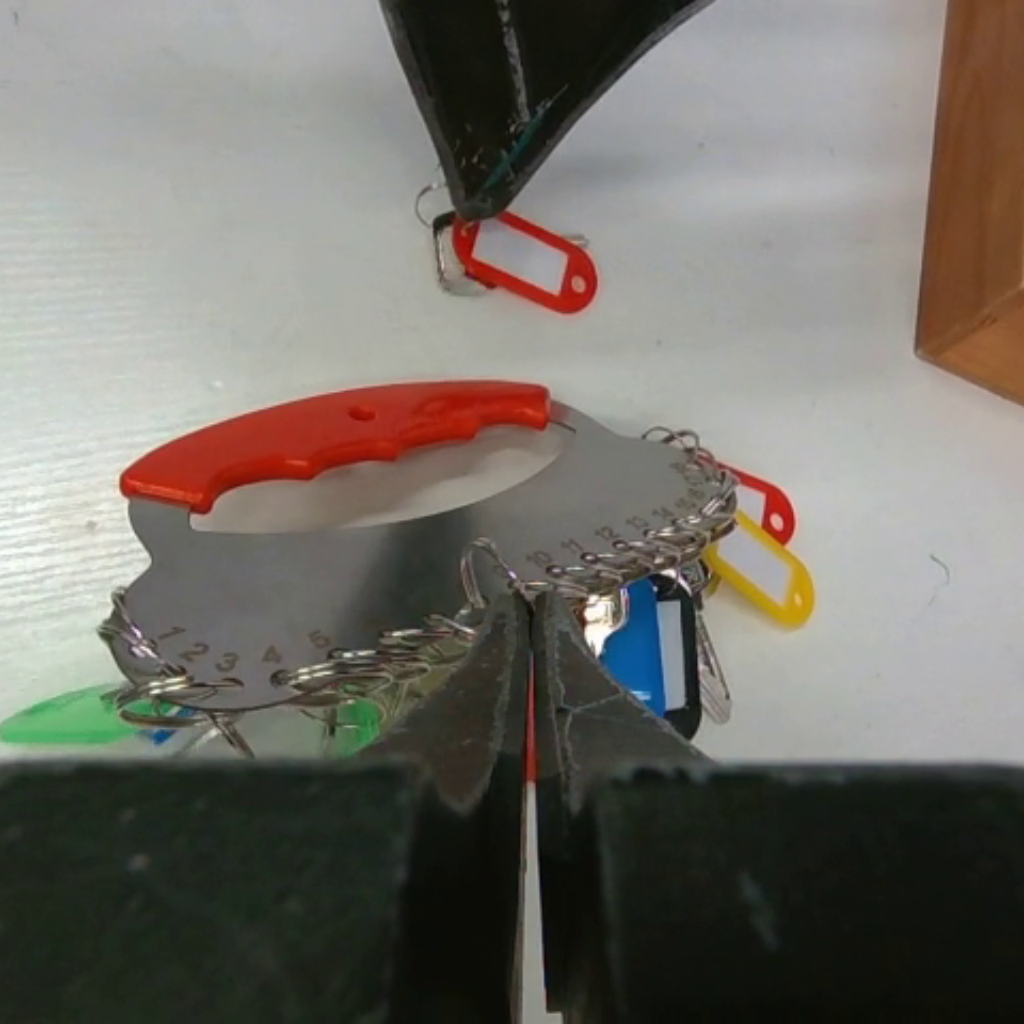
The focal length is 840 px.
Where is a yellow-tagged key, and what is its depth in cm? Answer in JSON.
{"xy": [749, 560], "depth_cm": 24.4}
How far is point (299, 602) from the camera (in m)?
0.15
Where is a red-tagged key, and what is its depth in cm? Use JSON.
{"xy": [504, 250], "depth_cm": 25.5}
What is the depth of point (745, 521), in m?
0.25
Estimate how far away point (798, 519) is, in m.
0.26
